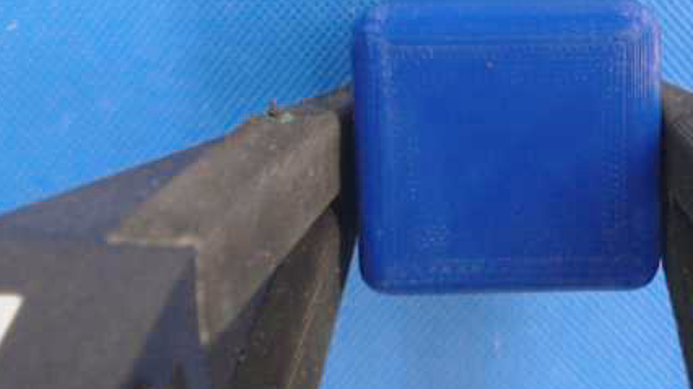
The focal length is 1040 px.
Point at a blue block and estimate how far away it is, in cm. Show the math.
Position in the image: (508, 142)
Edge pixels: (356, 145), (660, 139)
Span in the image = sqrt((660 - 356)^2 + (145 - 139)^2) = 304 px
Actual span ≈ 4.0 cm
Distance = focal length * actual span / span in the image = 1040 * 4.0 / 304 = 13.7 cm
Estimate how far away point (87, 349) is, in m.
0.088
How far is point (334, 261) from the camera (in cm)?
13.9
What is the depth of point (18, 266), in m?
0.092
